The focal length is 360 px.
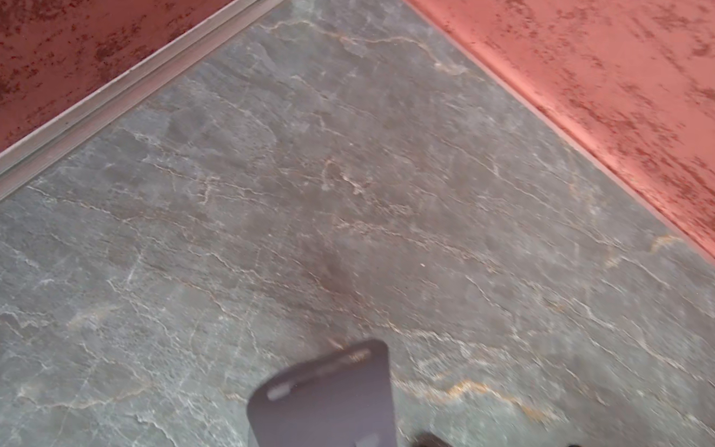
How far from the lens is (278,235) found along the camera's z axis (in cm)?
27.1

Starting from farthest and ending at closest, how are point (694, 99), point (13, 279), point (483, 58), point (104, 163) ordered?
point (483, 58) → point (694, 99) → point (104, 163) → point (13, 279)

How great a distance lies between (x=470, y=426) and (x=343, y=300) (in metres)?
0.124

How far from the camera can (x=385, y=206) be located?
0.300m

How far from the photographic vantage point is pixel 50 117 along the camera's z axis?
1.038 ft

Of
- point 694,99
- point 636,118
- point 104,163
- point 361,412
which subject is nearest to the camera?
point 361,412

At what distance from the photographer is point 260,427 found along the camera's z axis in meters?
0.133

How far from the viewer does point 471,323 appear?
276 mm

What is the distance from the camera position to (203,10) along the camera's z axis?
0.386 metres

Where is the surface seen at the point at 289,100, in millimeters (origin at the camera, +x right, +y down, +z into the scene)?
(-56, -94, 320)

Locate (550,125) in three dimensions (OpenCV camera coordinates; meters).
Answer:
(0.206, -0.096, 0.386)

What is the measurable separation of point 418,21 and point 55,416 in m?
0.420

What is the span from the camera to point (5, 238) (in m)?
0.232

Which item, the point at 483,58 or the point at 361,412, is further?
the point at 483,58

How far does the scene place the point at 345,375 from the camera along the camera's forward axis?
0.143 meters

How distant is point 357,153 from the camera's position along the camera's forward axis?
0.314 metres

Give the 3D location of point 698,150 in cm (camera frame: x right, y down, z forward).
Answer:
(32.9, -6.5, 33.9)

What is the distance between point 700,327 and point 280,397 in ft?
1.341

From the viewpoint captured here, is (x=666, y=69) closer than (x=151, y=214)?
No

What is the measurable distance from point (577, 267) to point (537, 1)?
0.236m

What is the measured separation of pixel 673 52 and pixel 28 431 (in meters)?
0.517

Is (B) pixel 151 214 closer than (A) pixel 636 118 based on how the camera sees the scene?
Yes

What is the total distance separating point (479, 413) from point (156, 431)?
0.209 metres
